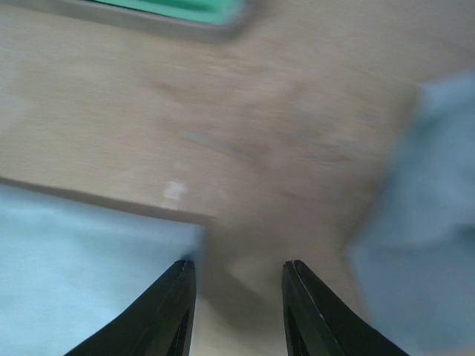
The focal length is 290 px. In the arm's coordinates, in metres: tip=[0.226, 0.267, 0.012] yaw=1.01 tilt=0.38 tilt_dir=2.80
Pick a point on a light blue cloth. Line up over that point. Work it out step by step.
Light blue cloth: pixel (411, 255)
Spot straight below the gripper: (240, 273)
Gap right in the image ≈ 0.052 m
Gap up in the image ≈ 0.011 m
Image right, in the arm's axes = (cos(yaw), sin(yaw)) = (cos(1.01), sin(1.01)) = (0.532, 0.847)
Image up, in the arm's axes = (-sin(yaw), cos(yaw)) = (-0.847, 0.532)
Move = gap right × image right + gap up × image up = 0.052 × (0.532, 0.847) + 0.011 × (-0.847, 0.532) = (0.018, 0.050) m
Goal = tip + move = (0.226, 0.267) + (0.018, 0.050) = (0.244, 0.317) m
Length of the move = √(0.018² + 0.050²) = 0.053 m
Already lined up (within 0.02 m)? 0.053 ≥ 0.02, so no
